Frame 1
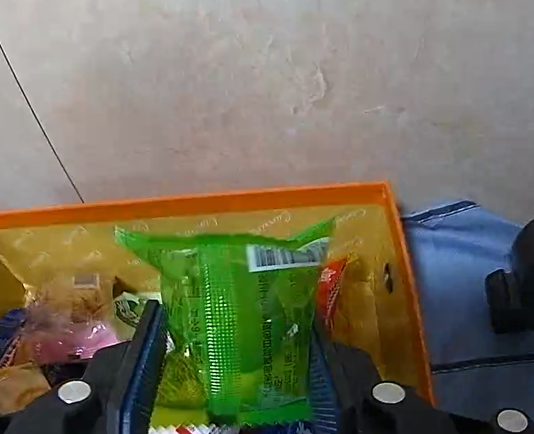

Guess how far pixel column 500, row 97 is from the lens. Roughly 253mm
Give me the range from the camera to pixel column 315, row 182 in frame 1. Roughly 336mm
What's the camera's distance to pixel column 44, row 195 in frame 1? Roughly 391mm
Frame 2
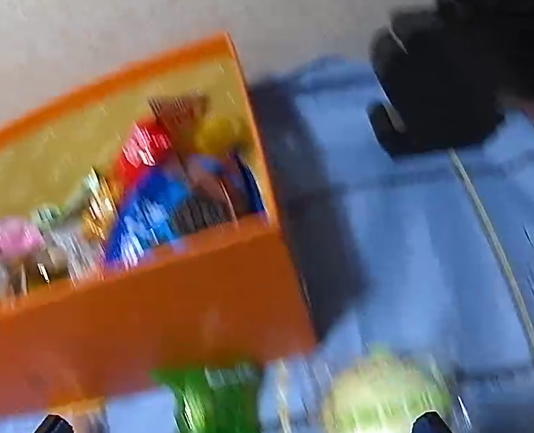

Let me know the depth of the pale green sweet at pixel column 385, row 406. Roughly 180mm
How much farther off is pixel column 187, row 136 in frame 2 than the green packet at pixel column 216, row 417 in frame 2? Roughly 70mm
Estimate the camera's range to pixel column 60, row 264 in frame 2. Roughly 288mm
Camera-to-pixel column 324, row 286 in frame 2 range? Roughly 279mm
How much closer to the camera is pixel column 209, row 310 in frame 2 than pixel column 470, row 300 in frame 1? 121mm
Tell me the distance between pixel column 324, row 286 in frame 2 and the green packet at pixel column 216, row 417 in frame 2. Roughly 109mm
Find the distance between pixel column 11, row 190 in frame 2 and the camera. Roughly 373mm
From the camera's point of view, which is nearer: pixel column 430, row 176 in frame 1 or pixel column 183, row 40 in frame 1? Pixel column 183, row 40 in frame 1
